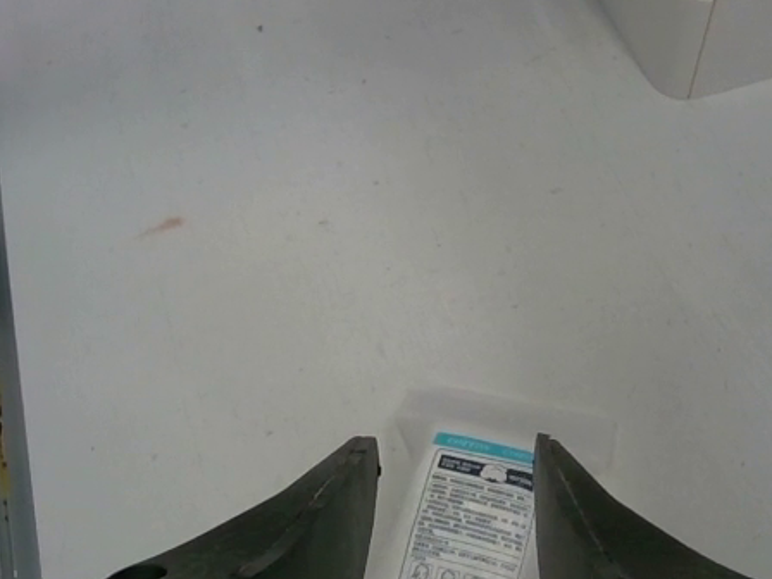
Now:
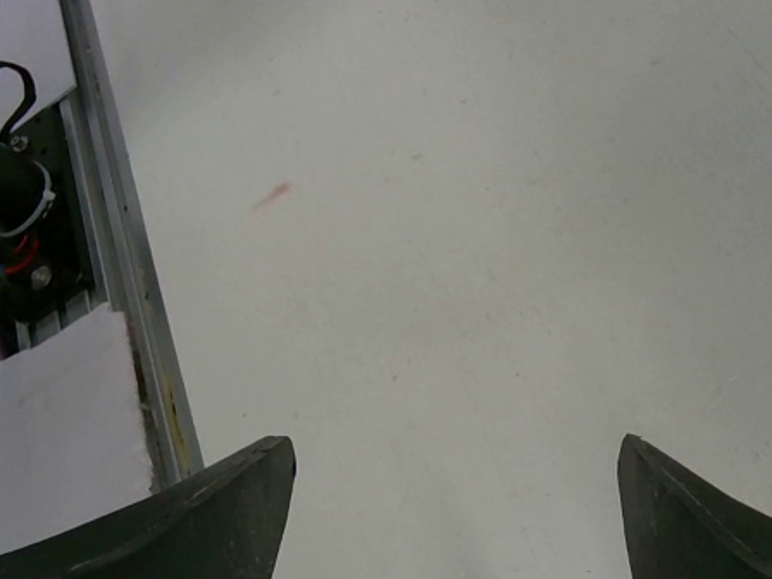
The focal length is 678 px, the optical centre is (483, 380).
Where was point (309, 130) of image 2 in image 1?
[214, 171]
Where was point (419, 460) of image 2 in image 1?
hidden
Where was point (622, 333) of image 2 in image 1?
[498, 425]
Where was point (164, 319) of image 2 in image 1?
[9, 329]
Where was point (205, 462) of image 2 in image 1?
[33, 493]
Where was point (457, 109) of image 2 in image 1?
[369, 188]
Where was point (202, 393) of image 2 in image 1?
[43, 417]
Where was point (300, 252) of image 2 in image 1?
[185, 289]
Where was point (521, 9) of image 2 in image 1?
[442, 114]
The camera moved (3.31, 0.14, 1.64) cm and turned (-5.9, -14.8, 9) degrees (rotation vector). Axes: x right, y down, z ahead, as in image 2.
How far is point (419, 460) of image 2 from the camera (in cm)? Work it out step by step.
Same point in image 1: hidden, so can't triangulate
Estimated depth ≈ 36.1 cm
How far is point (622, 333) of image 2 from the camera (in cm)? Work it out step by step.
Same point in image 1: (498, 425)
Lens distortion: small
With the camera's turn undone = (498, 425) rotated by (5.9, 14.8, -9) degrees = (679, 338)
Parallax in x = 679 - 622 = 57 px
Pixels from centre = 679 - 483 = 196 px
Depth = (focal length · move right - pixels from centre · move ahead) / parallax = (678 · 3.31 - 196 · 1.64) / 57 = (2244.18 - 321.44) / 57 = 1922.74 / 57 = 33.7 cm
